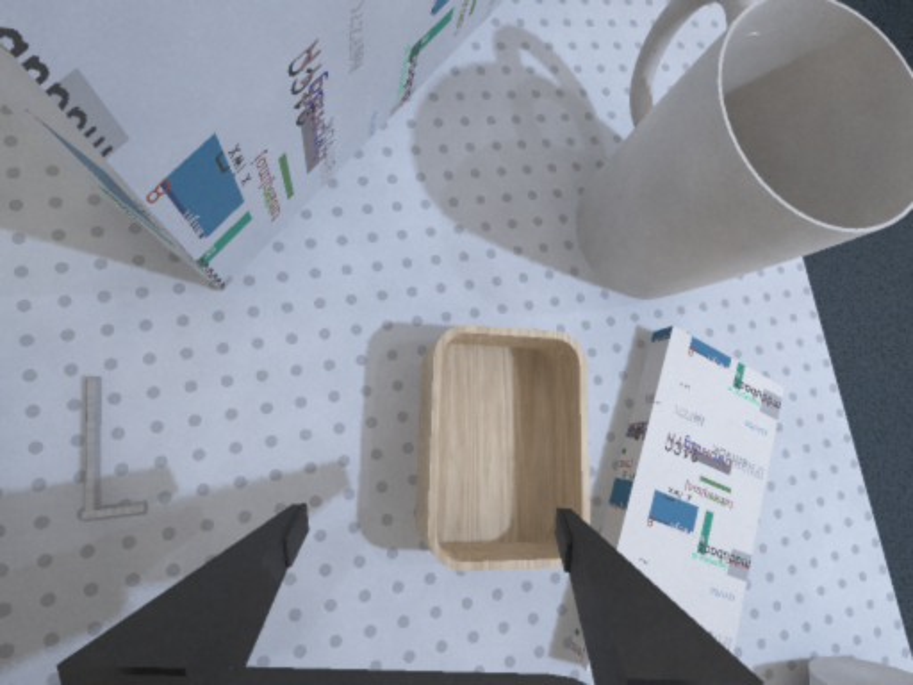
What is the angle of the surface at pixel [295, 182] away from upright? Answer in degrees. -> 0
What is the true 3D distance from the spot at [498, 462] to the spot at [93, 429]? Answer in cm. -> 15
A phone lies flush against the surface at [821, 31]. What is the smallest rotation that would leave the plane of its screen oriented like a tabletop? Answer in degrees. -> 90
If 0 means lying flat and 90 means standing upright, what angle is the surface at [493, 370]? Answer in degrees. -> 0
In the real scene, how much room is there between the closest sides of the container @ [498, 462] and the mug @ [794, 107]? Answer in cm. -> 4
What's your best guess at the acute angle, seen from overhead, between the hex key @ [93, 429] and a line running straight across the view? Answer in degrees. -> 85
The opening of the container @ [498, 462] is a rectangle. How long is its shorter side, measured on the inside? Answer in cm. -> 5
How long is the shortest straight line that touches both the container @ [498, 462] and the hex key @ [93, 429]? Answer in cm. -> 10
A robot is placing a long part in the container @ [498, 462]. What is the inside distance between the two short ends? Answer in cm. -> 8
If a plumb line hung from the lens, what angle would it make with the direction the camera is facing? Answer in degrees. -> 16
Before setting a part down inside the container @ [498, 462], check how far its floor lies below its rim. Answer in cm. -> 3
